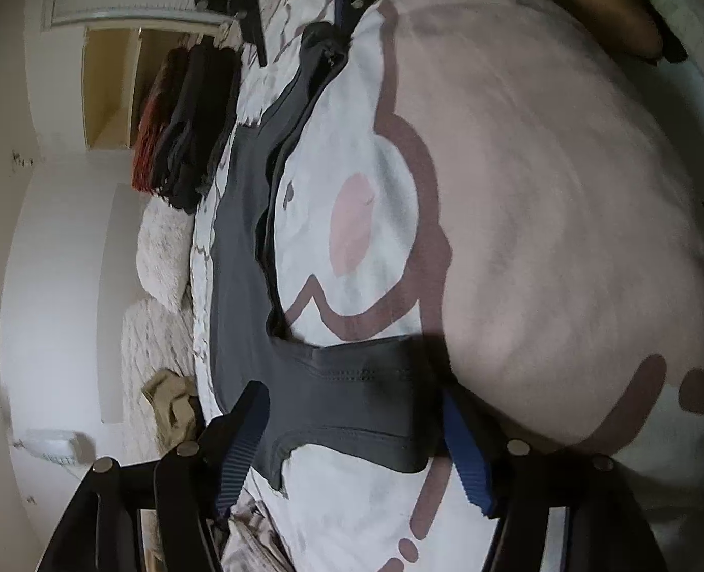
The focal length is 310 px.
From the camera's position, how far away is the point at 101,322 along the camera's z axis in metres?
1.037

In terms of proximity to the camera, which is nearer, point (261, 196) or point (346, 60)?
point (346, 60)

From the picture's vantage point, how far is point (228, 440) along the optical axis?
7.4cm

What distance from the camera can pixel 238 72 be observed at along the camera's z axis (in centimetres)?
48.5

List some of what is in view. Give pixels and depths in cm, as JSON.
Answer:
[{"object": "printed blanket", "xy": [353, 221], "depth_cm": 15.8}]

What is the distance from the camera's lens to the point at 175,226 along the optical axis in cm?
77.2

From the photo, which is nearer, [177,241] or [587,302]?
[587,302]

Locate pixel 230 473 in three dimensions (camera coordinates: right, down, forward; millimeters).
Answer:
(-32, 49, 67)

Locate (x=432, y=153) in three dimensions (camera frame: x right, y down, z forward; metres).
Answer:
(0.032, -0.054, 0.115)

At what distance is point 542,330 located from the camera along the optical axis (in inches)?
3.14

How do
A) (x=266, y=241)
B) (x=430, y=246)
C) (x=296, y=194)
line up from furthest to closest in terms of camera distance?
(x=266, y=241)
(x=296, y=194)
(x=430, y=246)

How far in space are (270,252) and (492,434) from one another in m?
0.219

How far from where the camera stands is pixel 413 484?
0.116 meters

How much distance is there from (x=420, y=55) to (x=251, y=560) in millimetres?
449

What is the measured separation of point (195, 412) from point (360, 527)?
71.7cm

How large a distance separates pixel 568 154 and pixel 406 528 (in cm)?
16.8

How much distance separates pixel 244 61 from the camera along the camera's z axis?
18.04 inches

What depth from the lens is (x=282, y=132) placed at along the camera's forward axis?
0.231 meters
